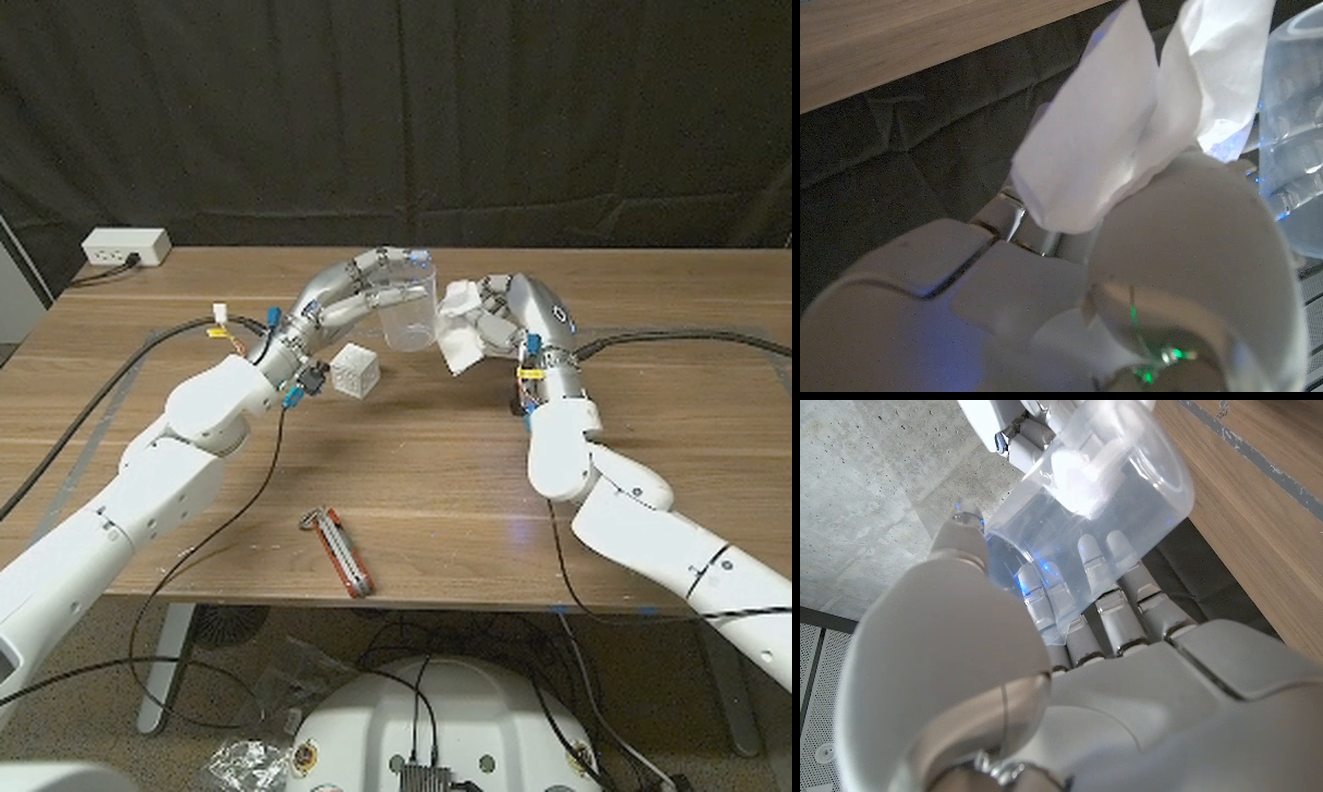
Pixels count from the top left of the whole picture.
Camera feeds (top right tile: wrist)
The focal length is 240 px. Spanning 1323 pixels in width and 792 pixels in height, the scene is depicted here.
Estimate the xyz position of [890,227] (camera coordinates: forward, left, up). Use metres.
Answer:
(0.518, 0.335, -0.058)

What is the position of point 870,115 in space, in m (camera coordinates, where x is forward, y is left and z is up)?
(0.465, 0.328, 0.129)

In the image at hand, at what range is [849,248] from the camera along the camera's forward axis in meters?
0.518

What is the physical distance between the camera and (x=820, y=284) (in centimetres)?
52.8

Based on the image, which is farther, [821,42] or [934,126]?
[934,126]

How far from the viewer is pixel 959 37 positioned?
0.374m

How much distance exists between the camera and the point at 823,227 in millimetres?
503

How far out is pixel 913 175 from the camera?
0.499 meters

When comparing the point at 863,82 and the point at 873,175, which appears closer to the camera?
the point at 863,82

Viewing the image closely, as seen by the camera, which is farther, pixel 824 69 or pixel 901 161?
pixel 901 161

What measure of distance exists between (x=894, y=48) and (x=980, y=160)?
0.208 m

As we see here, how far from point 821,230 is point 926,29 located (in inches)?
16.54

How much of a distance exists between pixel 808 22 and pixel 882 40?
7.5cm

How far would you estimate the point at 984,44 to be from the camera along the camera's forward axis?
0.435m

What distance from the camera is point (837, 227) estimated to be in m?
0.507

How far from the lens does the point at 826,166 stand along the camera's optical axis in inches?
18.85

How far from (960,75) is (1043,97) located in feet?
0.486
